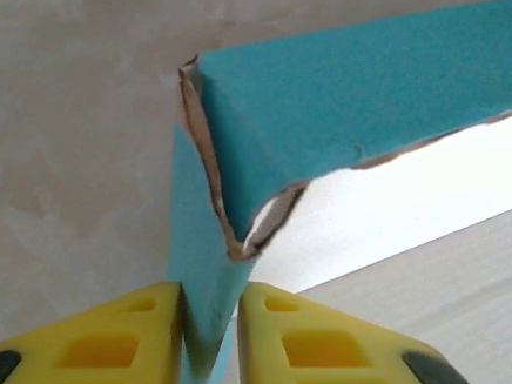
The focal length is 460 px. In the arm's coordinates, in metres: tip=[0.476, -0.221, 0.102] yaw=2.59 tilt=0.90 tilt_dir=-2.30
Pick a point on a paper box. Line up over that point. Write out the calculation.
Paper box: pixel (368, 98)
Spot straight below the gripper: (211, 305)
Gap right in the picture ≈ 0.011 m
Gap up in the picture ≈ 0.023 m
Picture right, in the arm's axes = (cos(yaw), sin(yaw)) = (cos(2.59), sin(2.59)) = (-0.852, 0.524)
Picture up, in the arm's axes = (-sin(yaw), cos(yaw)) = (-0.524, -0.852)
Move = gap right × picture right + gap up × picture up = 0.011 × (-0.852, 0.524) + 0.023 × (-0.524, -0.852) = (-0.021, -0.014) m
Goal = tip + move = (0.476, -0.221) + (-0.021, -0.014) = (0.455, -0.235) m
Distance to move = √((-0.021)² + (-0.014)²) = 0.025 m
Lined up before the move (within 0.02 m)? 0.025 ≥ 0.02, so no
